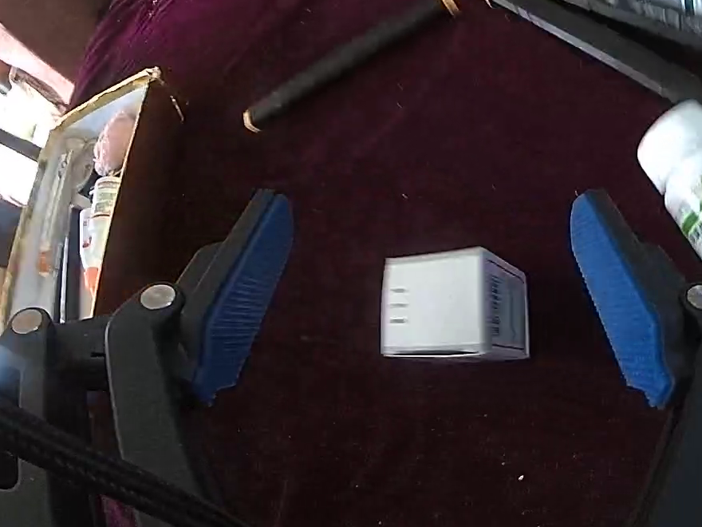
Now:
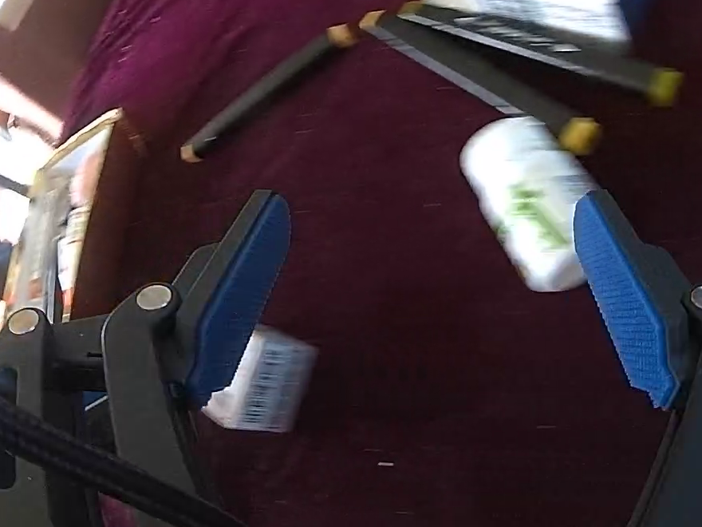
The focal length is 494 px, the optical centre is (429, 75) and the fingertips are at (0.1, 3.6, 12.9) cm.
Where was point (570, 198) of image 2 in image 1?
out of view
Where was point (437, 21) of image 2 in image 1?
out of view
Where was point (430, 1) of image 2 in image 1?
out of view
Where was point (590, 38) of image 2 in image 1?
out of view
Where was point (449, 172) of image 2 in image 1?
[599, 157]
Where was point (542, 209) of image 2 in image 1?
out of view
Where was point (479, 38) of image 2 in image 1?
[625, 17]
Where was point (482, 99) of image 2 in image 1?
[636, 81]
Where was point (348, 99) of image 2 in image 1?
[460, 72]
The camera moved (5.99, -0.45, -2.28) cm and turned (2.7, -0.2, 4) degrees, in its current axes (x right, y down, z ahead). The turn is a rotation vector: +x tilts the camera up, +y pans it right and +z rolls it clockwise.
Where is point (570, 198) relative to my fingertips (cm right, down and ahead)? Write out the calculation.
In image 1: out of view, so can't triangulate
Depth ≈ 14.2 cm
Right of the camera ≈ 4.3 cm
Down from the camera ≈ 3.7 cm
From the fingertips = (right, down, depth) − fingertips = (4.3, 3.7, 14.2) − (0.1, 3.6, 12.9) = (4.2, 0.1, 1.3) cm
Between the fingers? maybe
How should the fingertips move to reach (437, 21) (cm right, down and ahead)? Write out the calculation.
In image 1: out of view, so can't triangulate
Depth ≈ 23.7 cm
Right of the camera = (x − centre x) × depth ÷ focal length = (437 − 429) × 23.7 ÷ 494 = 0.4 cm
Down from the camera = (y − centre y) × depth ÷ focal length = (21 − 75) × 23.7 ÷ 494 = -2.6 cm
From the fingertips = (right, down, depth) − fingertips = (0.4, -2.6, 23.7) − (0.1, 3.6, 12.9) = (0.3, -6.2, 10.8) cm
Between the fingers? no
